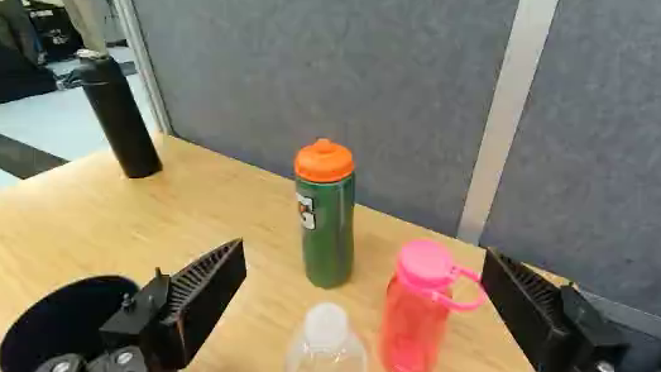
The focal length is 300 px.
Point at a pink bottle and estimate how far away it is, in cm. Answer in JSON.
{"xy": [413, 327], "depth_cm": 29.1}
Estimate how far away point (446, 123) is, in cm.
48.3
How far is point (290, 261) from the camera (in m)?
0.487
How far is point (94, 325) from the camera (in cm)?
26.0
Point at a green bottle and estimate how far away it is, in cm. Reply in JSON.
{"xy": [327, 229], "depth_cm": 37.9}
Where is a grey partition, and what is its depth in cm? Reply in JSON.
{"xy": [327, 33], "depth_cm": 50.5}
